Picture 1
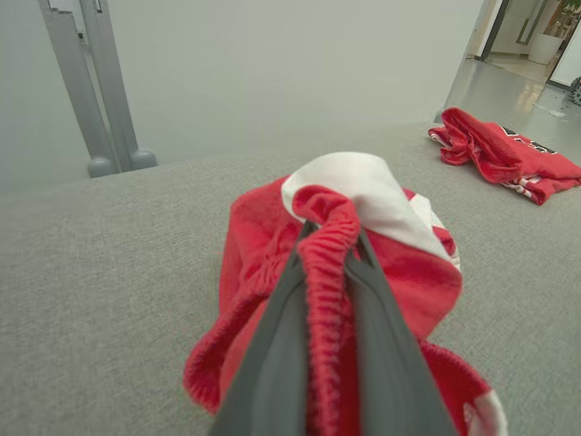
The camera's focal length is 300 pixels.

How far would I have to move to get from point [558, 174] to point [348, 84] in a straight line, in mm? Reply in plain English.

A straight line from point [558, 174] to point [348, 84] would be 511 mm long.

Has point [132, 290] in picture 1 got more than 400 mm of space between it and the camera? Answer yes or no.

No

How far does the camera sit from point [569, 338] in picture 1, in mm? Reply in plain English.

The camera's distance to point [569, 338] in picture 1 comes out to 188 mm.

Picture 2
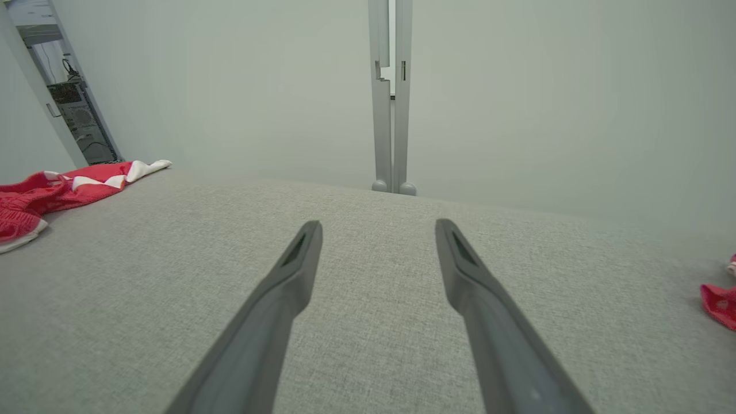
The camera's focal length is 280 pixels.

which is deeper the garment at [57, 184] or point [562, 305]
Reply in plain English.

Looking at the garment at [57, 184] and point [562, 305], the one further back is the garment at [57, 184].

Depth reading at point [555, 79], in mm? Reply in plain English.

The depth of point [555, 79] is 485 mm.

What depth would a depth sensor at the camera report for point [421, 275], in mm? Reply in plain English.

The distance from the camera to point [421, 275] is 233 mm.

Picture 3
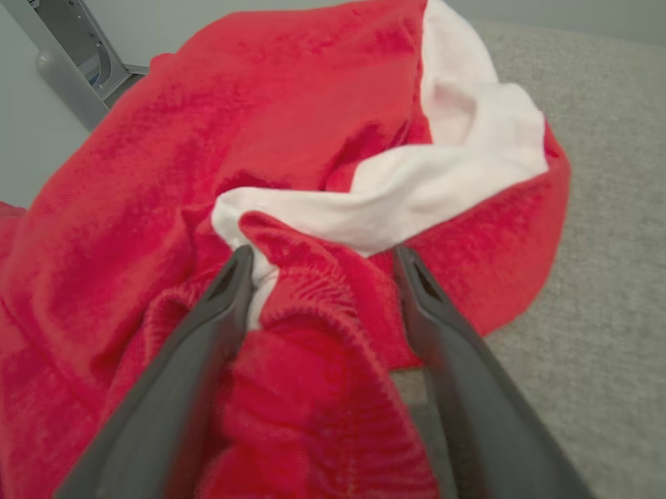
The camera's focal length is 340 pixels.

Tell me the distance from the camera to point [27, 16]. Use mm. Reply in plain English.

The camera sees point [27, 16] at a depth of 356 mm.

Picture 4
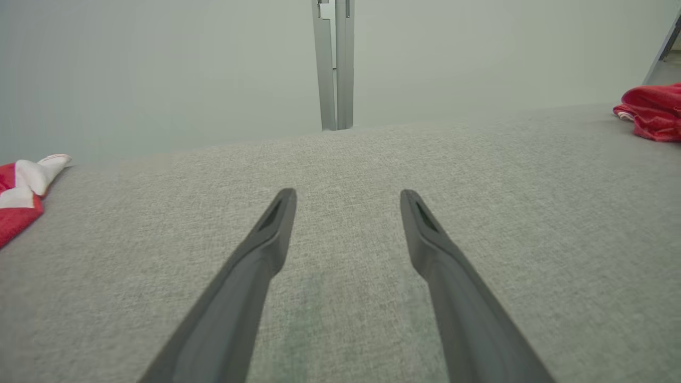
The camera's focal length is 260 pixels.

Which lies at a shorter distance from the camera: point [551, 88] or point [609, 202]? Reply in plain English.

Comparing how far point [551, 88] and point [609, 202] are from the camera, the nearer is point [609, 202].

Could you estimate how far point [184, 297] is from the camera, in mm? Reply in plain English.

Along the camera's viewing axis, point [184, 297] is 122 mm out.

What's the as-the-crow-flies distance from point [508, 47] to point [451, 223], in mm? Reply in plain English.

The distance separating point [508, 47] and point [451, 223] is roughly 654 mm.

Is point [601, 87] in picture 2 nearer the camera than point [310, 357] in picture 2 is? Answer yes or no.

No

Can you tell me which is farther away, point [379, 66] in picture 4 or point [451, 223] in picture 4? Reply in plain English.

In terms of distance to the camera, between point [379, 66] in picture 4 and point [451, 223] in picture 4 the larger belongs to point [379, 66] in picture 4.

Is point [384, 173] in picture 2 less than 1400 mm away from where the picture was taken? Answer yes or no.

Yes

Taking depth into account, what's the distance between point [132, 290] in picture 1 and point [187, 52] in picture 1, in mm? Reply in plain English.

Measured in 3D, the distance from point [132, 290] in picture 1 to point [187, 52] in picture 1 is 474 mm.

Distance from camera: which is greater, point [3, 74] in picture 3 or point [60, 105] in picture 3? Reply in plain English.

Comparing point [60, 105] in picture 3 and point [3, 74] in picture 3, the more distant object is point [60, 105] in picture 3.

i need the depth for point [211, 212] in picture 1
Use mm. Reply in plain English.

The distance from the camera to point [211, 212] in picture 1 is 255 mm.

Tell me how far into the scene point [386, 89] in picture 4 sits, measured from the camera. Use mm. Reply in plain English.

From where the picture was taken, point [386, 89] in picture 4 is about 597 mm away.

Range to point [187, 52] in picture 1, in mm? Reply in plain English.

Point [187, 52] in picture 1 lies at roughly 519 mm from the camera.

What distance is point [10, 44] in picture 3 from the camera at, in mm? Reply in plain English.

Point [10, 44] in picture 3 sits 350 mm from the camera.

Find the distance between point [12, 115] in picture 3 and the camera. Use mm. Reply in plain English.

Measured from the camera, point [12, 115] in picture 3 is 380 mm away.

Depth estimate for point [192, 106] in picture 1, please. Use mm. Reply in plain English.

The camera is separated from point [192, 106] in picture 1 by 580 mm.

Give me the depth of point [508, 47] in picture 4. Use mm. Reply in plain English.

The distance between the lens and point [508, 47] in picture 4 is 602 mm.

